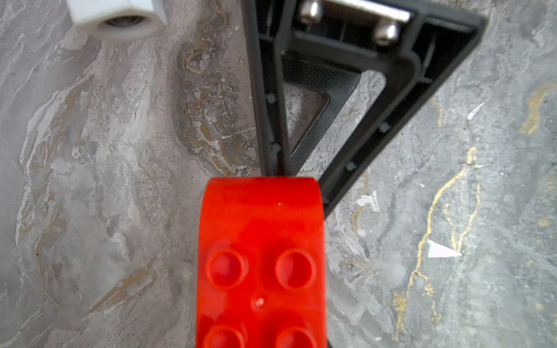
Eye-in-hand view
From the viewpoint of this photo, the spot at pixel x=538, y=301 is 161 millimeters away.
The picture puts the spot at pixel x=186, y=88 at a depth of 196 millimeters.
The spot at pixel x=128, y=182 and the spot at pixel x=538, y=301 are 259 millimeters apart.
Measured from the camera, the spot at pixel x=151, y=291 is 175 millimeters away.
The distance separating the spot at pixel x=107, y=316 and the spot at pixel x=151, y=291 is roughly 34 millimeters.
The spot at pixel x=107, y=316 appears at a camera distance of 175 millimeters.
